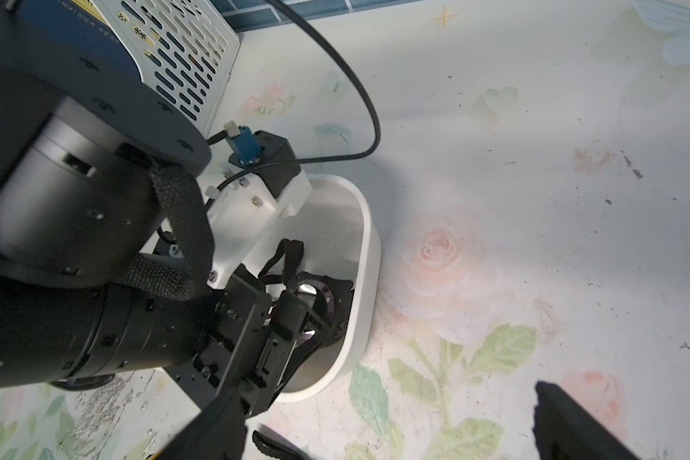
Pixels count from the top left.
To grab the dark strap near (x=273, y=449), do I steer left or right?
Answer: left
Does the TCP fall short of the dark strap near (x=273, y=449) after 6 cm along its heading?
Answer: yes
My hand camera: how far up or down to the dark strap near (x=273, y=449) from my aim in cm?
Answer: down: 20.8 cm
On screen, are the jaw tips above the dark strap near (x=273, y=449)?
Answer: yes
